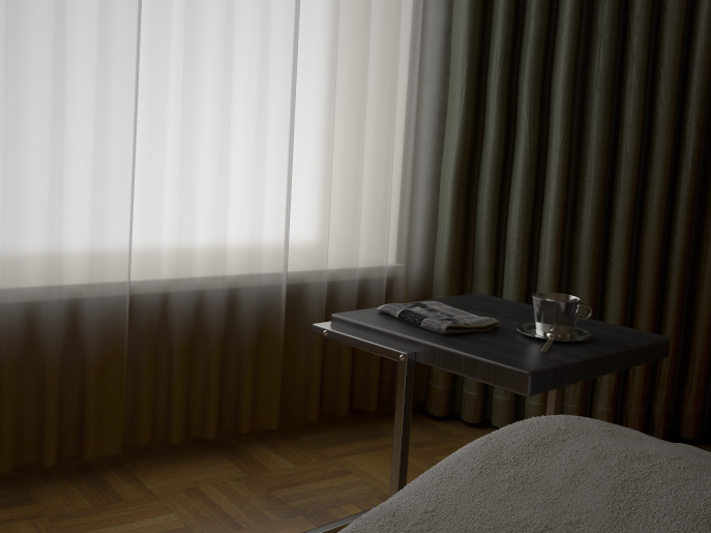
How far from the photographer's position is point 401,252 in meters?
2.83

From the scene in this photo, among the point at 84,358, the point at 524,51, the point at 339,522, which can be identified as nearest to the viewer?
the point at 339,522

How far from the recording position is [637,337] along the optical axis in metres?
1.91

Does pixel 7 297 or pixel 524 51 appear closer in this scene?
pixel 7 297

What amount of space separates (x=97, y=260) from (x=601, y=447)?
1394 mm

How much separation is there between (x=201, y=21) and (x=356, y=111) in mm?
539

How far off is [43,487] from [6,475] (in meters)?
0.13

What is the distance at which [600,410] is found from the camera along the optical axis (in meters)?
2.77

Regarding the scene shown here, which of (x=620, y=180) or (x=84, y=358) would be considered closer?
(x=84, y=358)

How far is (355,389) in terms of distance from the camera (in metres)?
2.84

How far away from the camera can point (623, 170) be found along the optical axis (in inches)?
105

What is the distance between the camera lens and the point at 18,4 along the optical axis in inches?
80.3

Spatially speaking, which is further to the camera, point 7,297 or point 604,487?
point 7,297

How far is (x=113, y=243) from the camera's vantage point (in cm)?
227

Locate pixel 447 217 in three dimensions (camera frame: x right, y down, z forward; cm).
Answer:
(28, -15, 279)

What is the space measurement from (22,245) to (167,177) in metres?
0.41

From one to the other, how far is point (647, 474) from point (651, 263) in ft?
5.30

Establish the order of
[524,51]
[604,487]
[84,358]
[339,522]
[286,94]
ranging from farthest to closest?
[524,51]
[286,94]
[84,358]
[339,522]
[604,487]

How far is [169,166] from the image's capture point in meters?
2.36

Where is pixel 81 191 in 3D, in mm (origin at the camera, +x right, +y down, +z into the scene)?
(-675, -184, 2233)

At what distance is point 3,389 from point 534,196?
5.13ft

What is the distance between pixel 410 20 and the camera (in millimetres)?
2717

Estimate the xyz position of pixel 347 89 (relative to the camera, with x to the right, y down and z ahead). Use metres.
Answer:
(-0.02, -0.51, 2.63)
